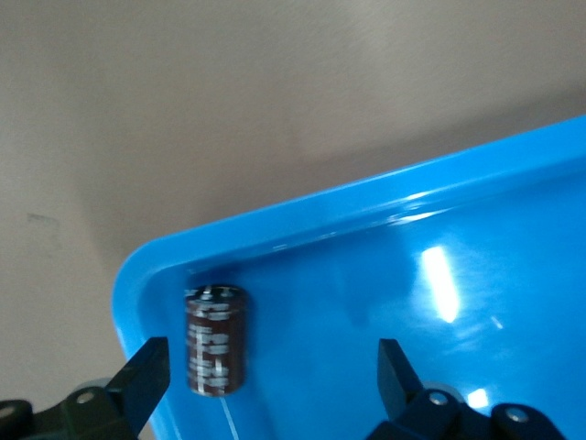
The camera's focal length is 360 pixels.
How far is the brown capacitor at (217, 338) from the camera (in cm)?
16.5
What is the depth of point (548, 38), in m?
0.149
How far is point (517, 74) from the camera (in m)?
0.153
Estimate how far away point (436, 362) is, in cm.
17.4
